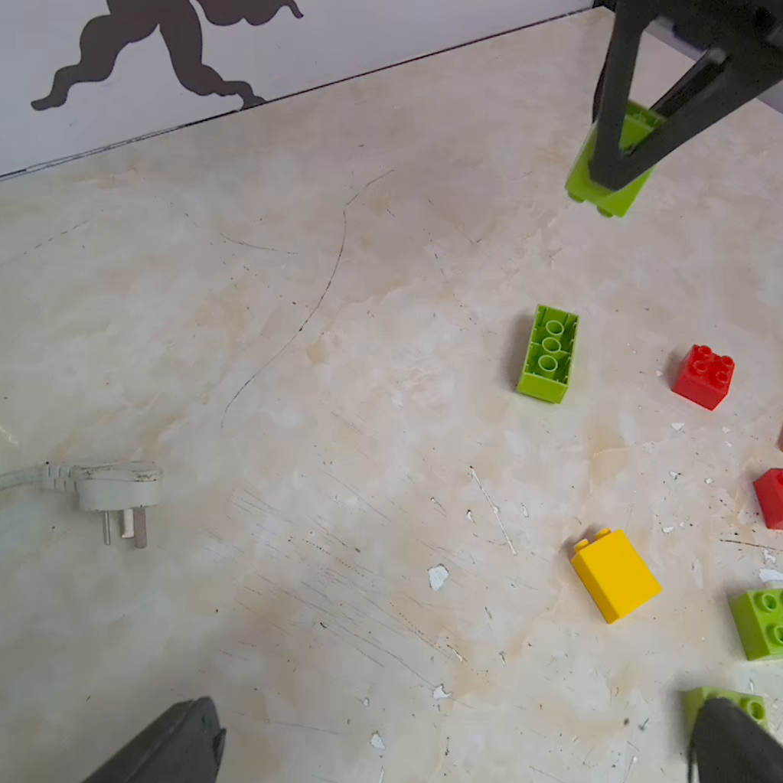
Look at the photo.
Give the distance from the end effector fingertips to the small lime-green studded brick @ column 769, row 614. Answer in cm. Roughly is fine. Write numbers in words.
Twenty-six centimetres
Looking at the image, is the small green brick @ column 555, row 327 situated on the gripper's left or right?
Right
Compute the distance along the gripper's forward axis from the finger tips to the small green brick @ column 555, row 327. Answer in cm. Roughly is fine. Write numbers in words.
Thirty centimetres
